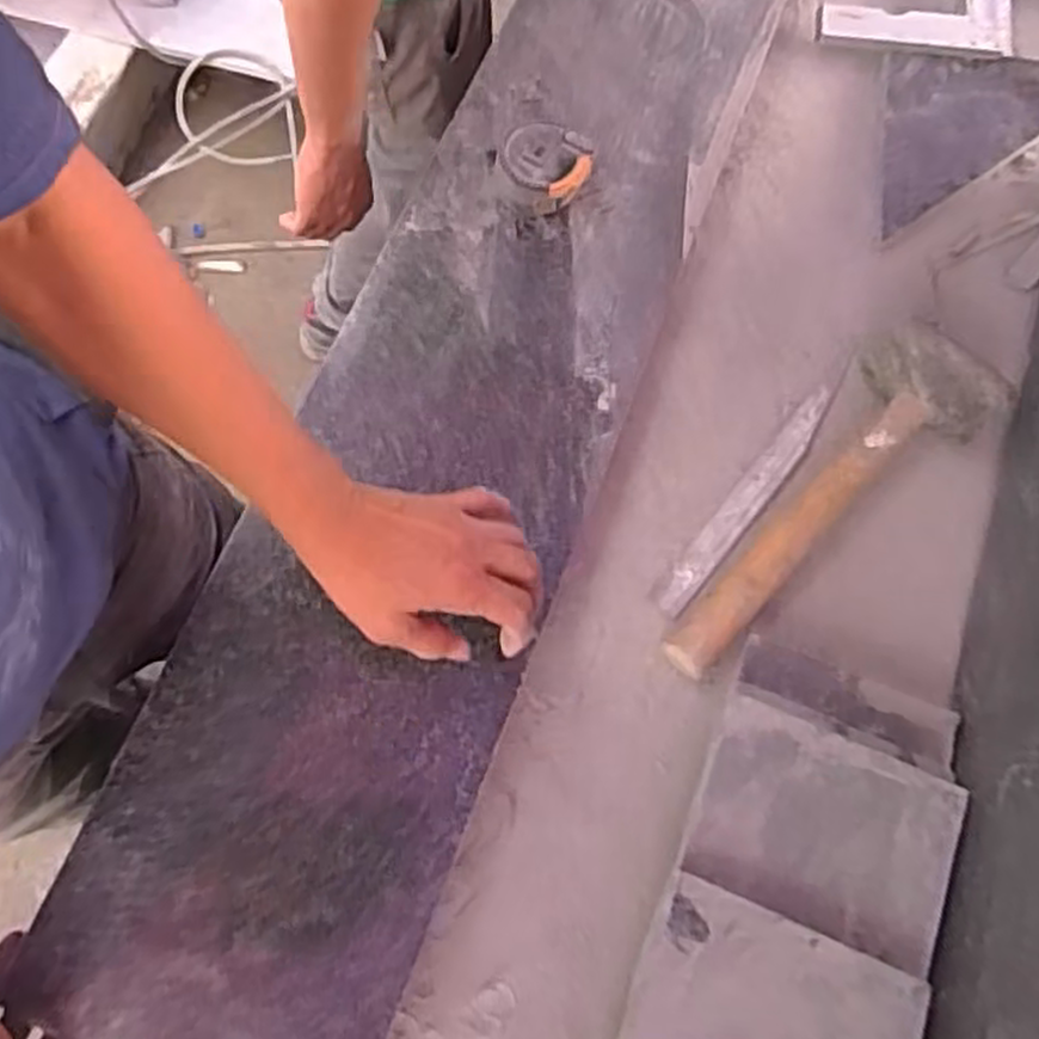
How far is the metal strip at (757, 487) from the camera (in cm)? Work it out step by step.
Opposite edges: (833, 389), (662, 612)
Actual size ~ 21.4 cm
Size in pixels = sqrt((833 - 662)**2 + (612 - 389)**2) = 281 px
Focal length ~ 910 px
Distance from the camera = focal length * actual size / size in pixels = 910 * 21.4 / 281 = 69.3 cm
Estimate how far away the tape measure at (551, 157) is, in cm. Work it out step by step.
Opposite edges: (497, 162), (593, 162)
Actual size ~ 7.6 cm
Size in pixels = 593 - 497 = 96 px
Distance from the camera = focal length * actual size / size in pixels = 910 * 7.6 / 96 = 72.0 cm
